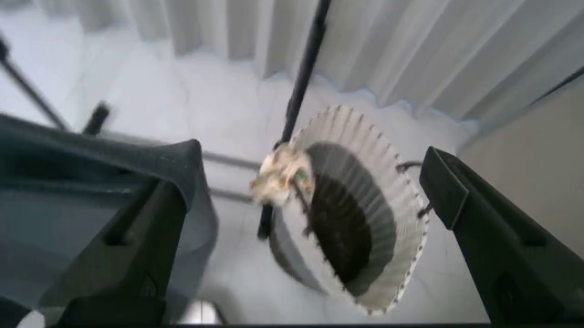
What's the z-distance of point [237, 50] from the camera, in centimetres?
approximately 136.2 cm

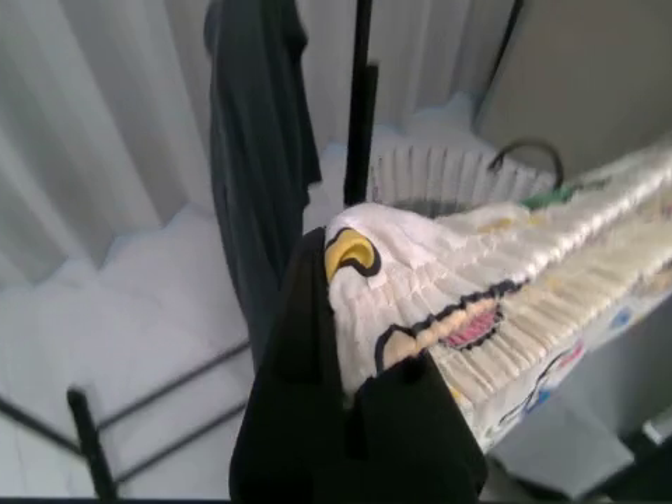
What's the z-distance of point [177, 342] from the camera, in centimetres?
approximately 119.4 cm

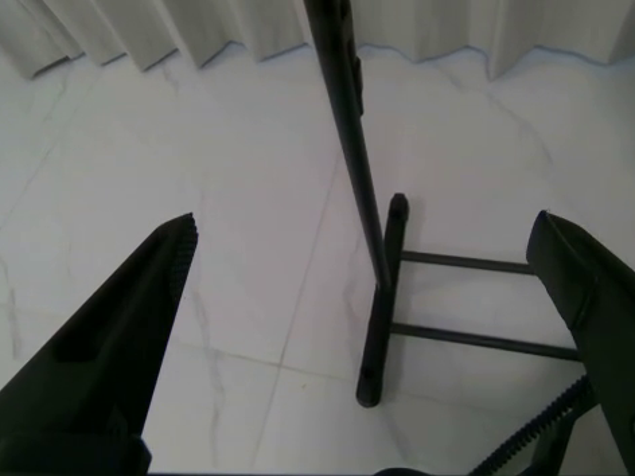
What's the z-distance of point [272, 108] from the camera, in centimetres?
approximately 110.0 cm

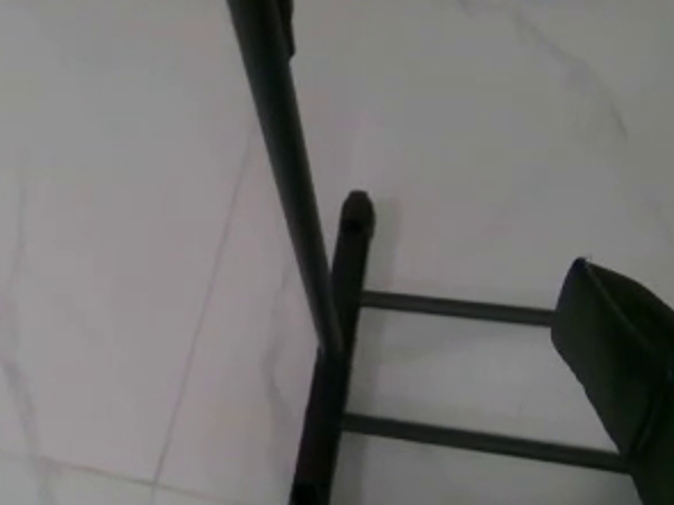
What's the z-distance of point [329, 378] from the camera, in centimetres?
approximately 76.8 cm

